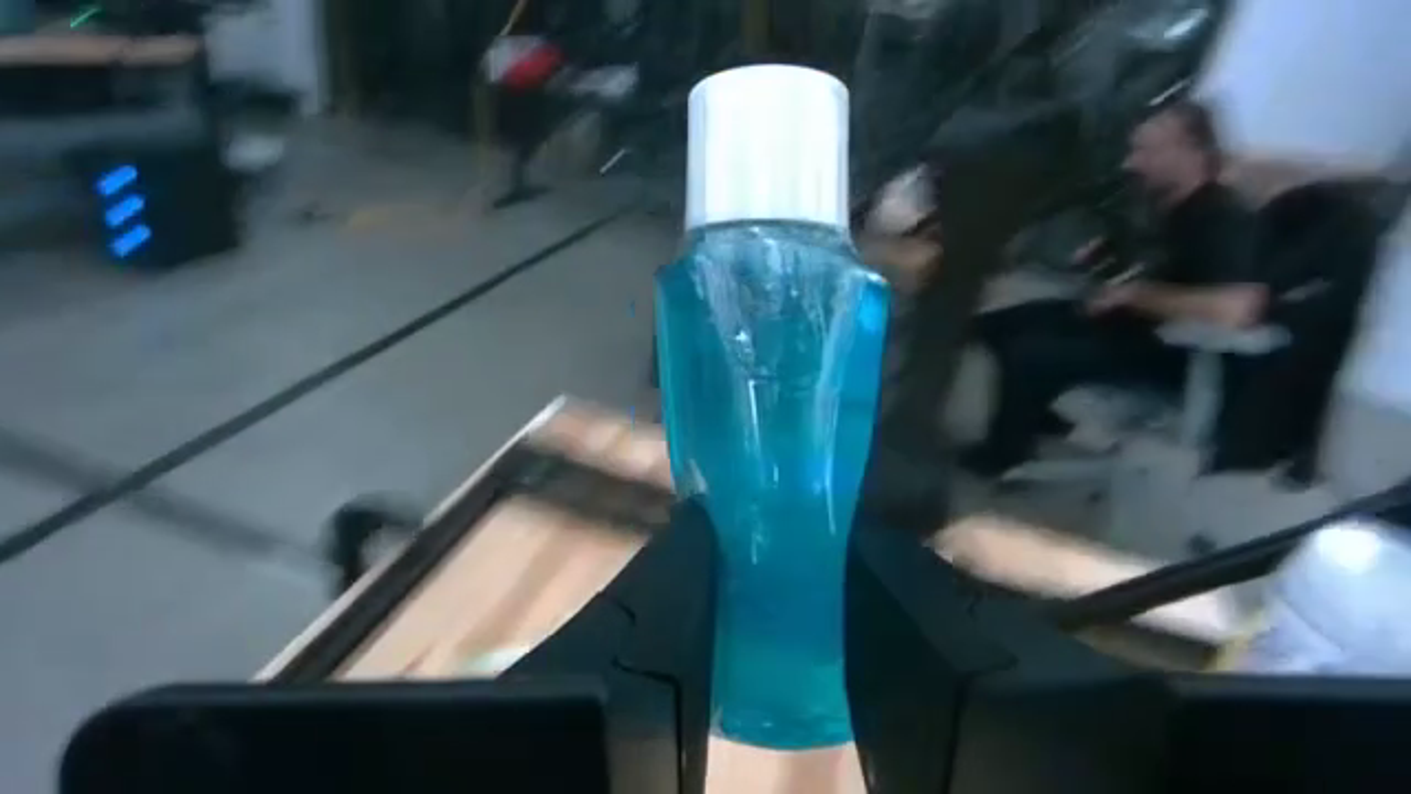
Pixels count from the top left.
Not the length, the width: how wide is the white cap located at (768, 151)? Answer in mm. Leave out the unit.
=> 23
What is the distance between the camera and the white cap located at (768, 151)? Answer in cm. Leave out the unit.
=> 9.7
